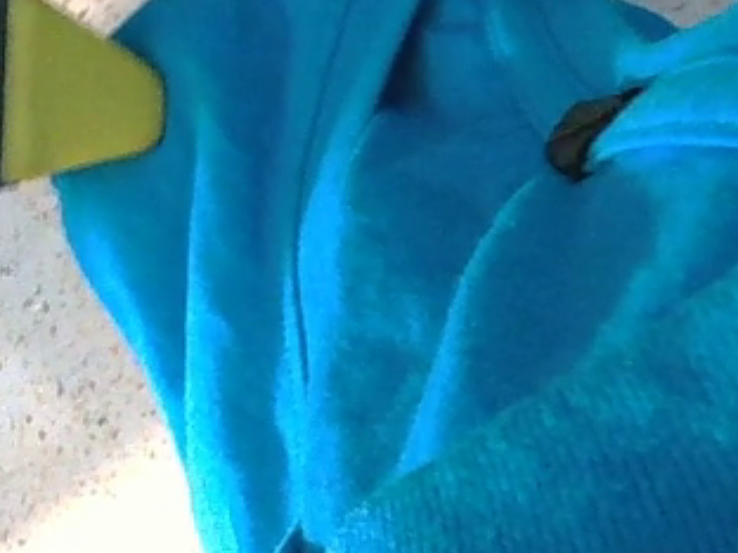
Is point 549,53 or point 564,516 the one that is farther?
point 549,53

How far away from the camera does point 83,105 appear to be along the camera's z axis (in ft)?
0.594

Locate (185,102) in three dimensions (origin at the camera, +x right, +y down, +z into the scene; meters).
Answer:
(-0.038, -0.036, 0.200)

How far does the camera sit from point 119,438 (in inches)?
12.78

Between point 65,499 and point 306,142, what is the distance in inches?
7.92

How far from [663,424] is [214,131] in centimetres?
14.4

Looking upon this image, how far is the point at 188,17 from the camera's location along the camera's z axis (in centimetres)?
20.3

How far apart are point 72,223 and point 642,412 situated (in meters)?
0.163

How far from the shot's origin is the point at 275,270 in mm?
186

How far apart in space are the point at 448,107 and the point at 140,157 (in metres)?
0.067

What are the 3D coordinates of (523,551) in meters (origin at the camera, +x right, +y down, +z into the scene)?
(0.011, 0.020, 0.067)

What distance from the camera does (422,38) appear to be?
18.5 centimetres

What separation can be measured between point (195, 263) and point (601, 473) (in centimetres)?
13.4

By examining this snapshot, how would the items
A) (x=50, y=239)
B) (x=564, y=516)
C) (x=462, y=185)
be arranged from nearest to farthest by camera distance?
(x=564, y=516), (x=462, y=185), (x=50, y=239)

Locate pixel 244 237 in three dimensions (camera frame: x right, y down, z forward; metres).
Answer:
(-0.025, -0.007, 0.189)

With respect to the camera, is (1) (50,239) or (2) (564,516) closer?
(2) (564,516)

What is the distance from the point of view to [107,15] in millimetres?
343

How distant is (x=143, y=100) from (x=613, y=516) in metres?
0.153

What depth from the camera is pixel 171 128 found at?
7.91 inches

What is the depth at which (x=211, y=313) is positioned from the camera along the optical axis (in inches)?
7.26

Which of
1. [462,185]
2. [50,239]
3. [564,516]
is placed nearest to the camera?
[564,516]

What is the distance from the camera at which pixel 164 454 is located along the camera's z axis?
31.7 centimetres
